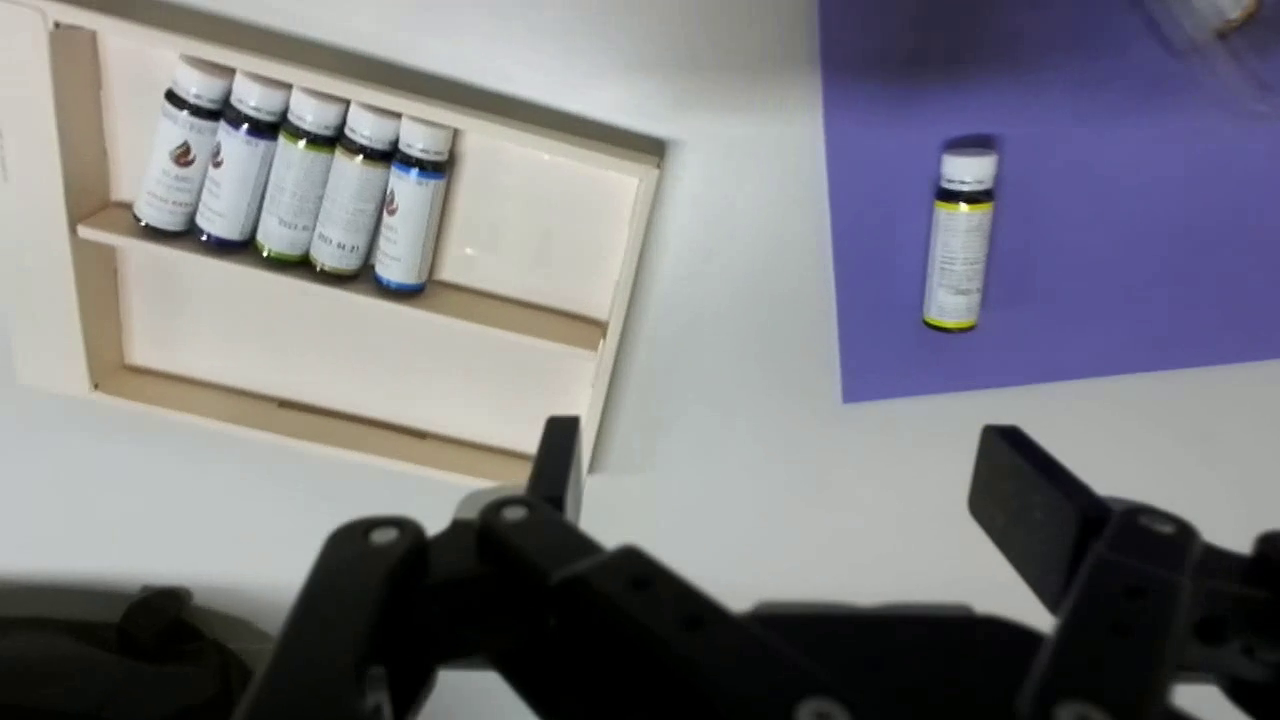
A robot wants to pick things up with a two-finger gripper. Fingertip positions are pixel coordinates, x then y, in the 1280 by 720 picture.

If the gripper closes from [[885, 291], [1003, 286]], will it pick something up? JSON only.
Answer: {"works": true}

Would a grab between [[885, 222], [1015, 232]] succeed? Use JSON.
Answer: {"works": true}

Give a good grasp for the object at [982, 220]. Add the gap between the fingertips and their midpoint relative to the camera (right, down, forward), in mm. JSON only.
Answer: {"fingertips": [[900, 240], [999, 234]], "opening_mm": 44, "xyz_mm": [138, -57, 331]}

